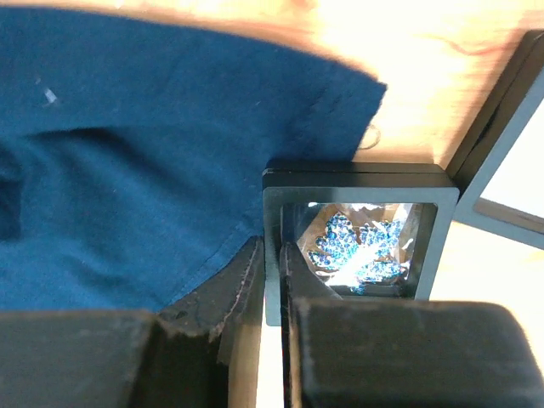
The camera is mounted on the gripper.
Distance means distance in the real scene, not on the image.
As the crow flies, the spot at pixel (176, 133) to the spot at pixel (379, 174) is 8 centimeters.
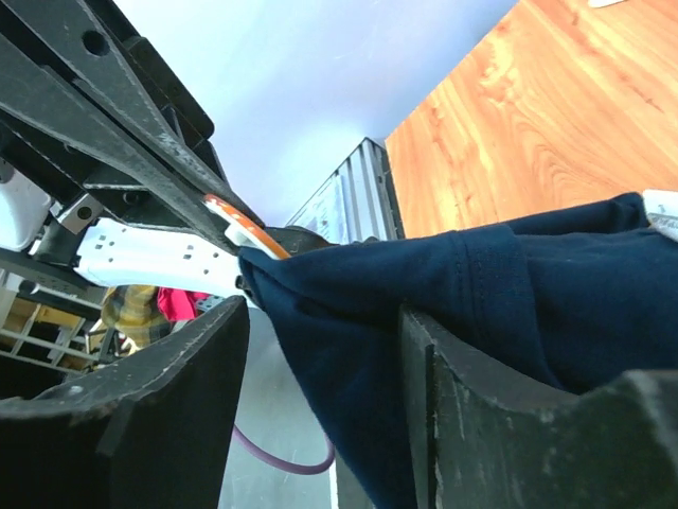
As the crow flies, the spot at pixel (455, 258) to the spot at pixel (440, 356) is 4 centimeters.
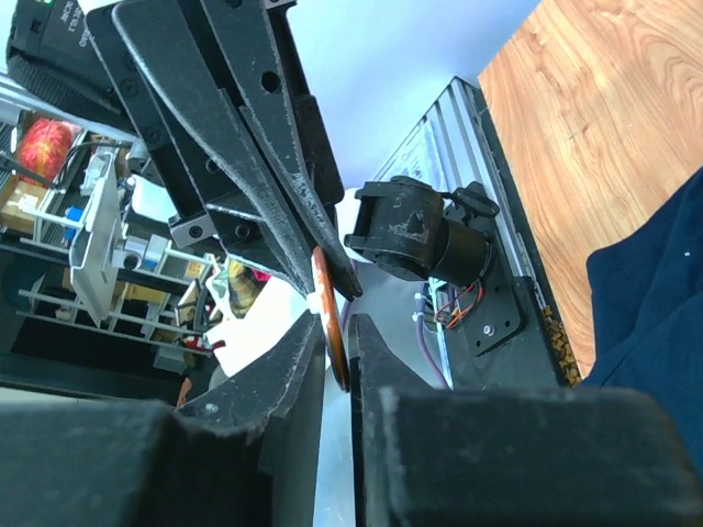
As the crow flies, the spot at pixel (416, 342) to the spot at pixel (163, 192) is 32 centimeters.
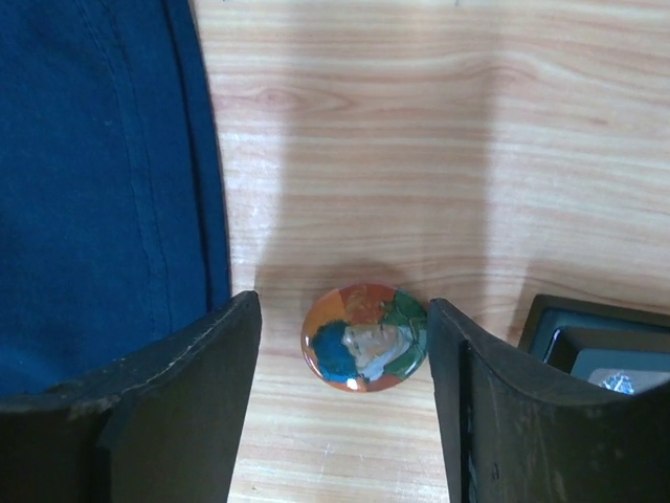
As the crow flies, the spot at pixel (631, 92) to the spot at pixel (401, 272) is 8 centimeters.
